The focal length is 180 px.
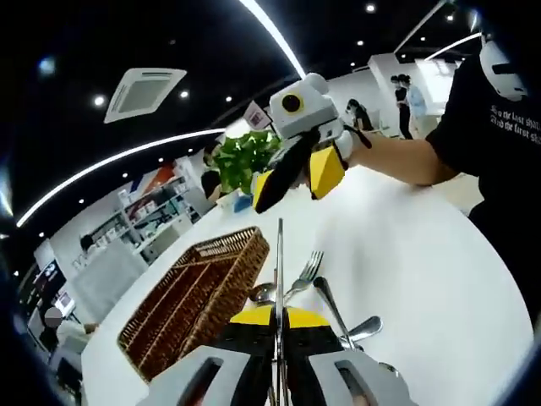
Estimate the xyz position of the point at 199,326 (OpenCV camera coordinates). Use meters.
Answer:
(-0.110, 0.143, 0.191)

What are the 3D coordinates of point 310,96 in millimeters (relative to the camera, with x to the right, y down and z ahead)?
(34, -141, 166)

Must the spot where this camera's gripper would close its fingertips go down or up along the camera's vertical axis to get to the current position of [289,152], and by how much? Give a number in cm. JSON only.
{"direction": "up", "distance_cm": 12.3}

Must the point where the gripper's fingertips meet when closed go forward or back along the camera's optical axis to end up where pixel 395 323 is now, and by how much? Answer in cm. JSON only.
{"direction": "forward", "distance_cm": 2.9}

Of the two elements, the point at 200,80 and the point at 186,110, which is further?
the point at 186,110

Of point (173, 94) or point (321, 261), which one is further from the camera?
point (173, 94)

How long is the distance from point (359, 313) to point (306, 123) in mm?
246

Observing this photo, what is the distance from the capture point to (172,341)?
0.203m

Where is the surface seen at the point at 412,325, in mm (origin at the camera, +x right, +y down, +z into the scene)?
(151, 121, 137)

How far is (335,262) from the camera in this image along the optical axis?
0.337 metres

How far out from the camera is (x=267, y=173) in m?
0.173

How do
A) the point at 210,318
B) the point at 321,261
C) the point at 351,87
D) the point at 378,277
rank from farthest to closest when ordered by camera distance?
1. the point at 351,87
2. the point at 321,261
3. the point at 378,277
4. the point at 210,318

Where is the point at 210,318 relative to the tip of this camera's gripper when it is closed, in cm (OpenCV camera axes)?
(-9.8, 9.2, 9.1)

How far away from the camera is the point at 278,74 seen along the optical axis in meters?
2.333

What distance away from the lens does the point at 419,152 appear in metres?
0.295

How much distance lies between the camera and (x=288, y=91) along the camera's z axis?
6.74 inches

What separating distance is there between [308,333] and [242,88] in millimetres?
3378

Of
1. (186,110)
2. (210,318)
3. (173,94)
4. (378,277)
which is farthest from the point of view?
(186,110)

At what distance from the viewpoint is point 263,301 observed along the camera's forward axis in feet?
0.894

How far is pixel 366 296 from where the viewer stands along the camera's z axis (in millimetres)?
219

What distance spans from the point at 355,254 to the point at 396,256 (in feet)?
0.288

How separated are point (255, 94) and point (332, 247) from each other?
3494 millimetres

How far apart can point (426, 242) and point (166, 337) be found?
1.624 feet

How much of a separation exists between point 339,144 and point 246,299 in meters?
0.291

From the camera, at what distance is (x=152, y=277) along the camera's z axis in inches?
24.27

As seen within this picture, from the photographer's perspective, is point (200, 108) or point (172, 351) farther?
point (200, 108)

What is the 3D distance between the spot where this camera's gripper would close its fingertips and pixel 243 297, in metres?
0.207
